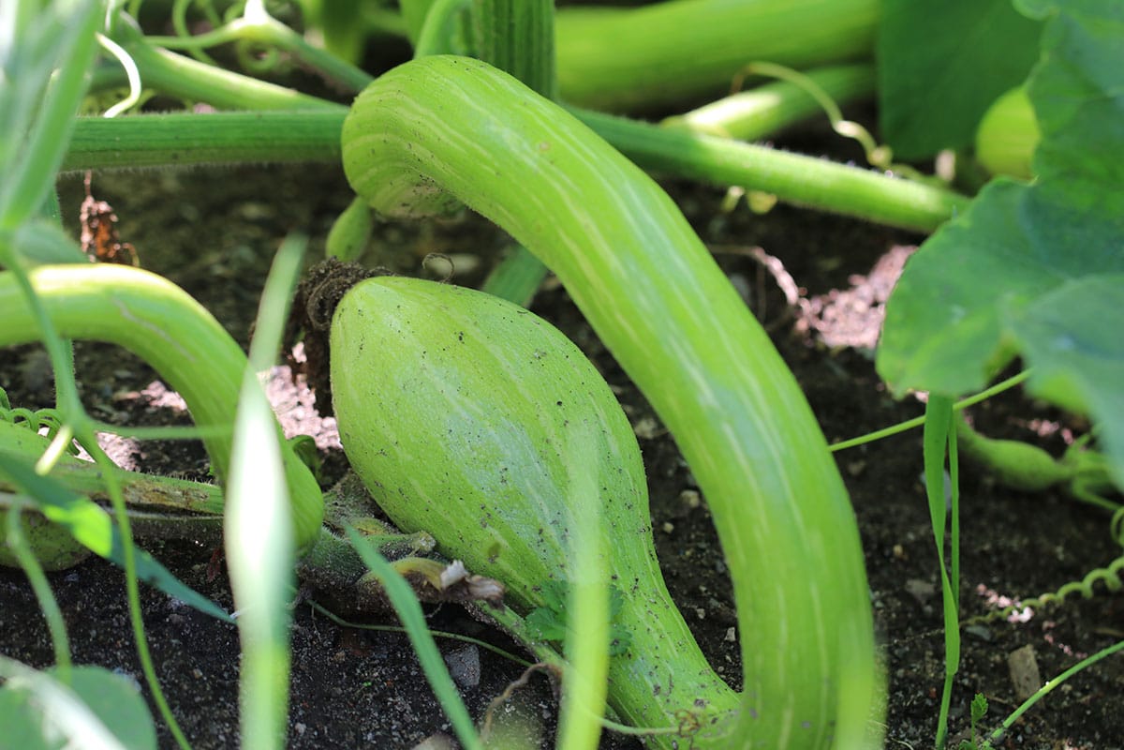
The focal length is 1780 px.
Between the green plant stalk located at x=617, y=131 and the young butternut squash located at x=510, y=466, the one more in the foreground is the young butternut squash.
